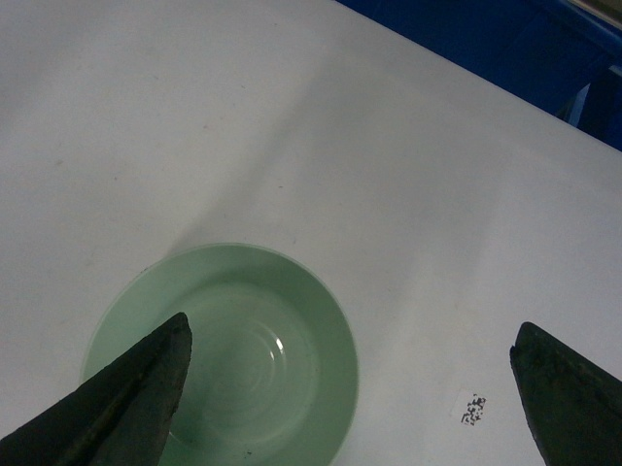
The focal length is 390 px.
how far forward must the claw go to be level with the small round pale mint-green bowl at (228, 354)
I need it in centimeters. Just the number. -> 7.4
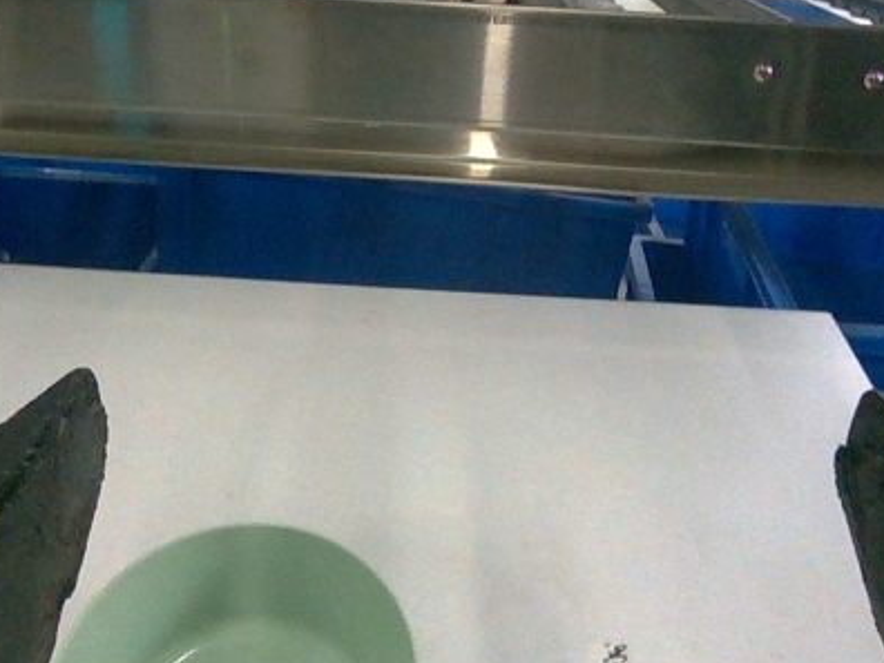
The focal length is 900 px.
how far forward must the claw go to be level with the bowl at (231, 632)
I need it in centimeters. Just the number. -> 13.7
